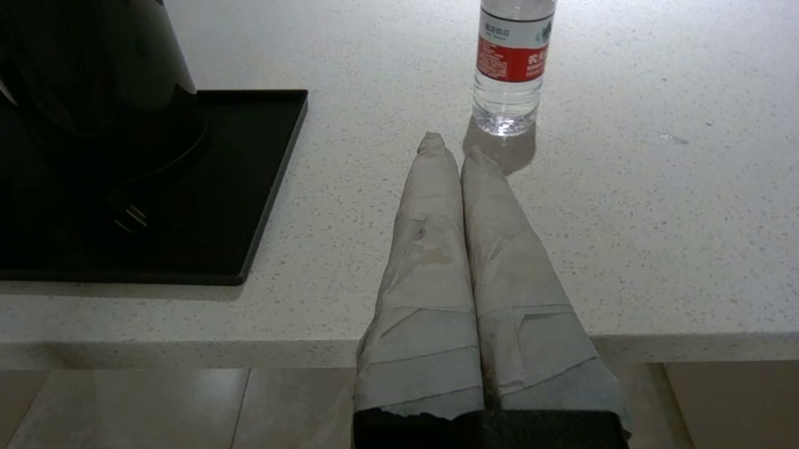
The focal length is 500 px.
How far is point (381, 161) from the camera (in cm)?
44.3
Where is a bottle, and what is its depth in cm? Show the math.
Position in the image: (515, 38)
Edge pixels: (479, 27), (550, 36)
Size in the image = √((550 - 479)² + (36 - 27)²) = 72 px
Physical size ≈ 5.9 cm
Distance from the camera = focal length · physical size / size in the image = 500 · 5.9 / 72 = 41.0 cm
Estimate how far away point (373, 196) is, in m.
0.413
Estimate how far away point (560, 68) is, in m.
0.550
